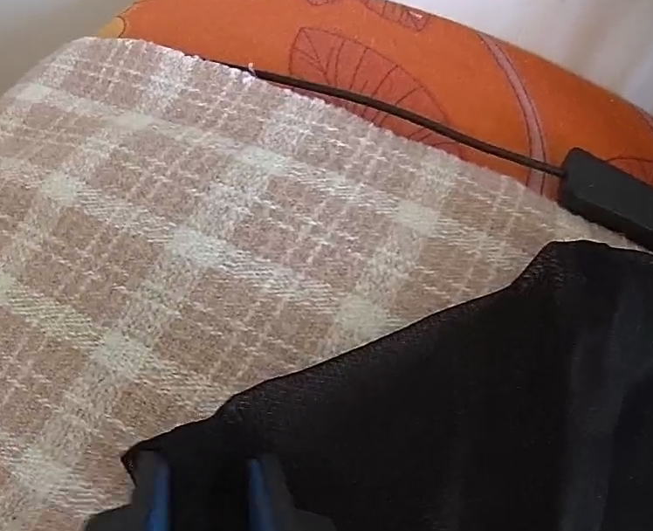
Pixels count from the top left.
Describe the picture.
A gripper with blue-lined fingers is over black fabric lying on a beige and white plaid cloth, with orange patterned fabric and a black cable behind.

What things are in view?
Plaid cloth, black fabric, orange patterned fabric, black cable, gripper fingers

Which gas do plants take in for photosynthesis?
Plants take in carbon dioxide for photosynthesis.

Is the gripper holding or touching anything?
The gripper's fingers are over the black fabric and may be touching it, but a firm grip isn't visible.

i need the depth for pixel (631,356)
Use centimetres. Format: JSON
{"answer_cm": 12.7}

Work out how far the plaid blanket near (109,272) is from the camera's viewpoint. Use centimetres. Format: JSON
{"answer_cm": 14.3}

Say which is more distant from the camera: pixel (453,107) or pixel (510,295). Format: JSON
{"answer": "pixel (453,107)"}

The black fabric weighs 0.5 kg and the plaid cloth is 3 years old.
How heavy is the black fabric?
The black fabric weighs 0.5 kg.

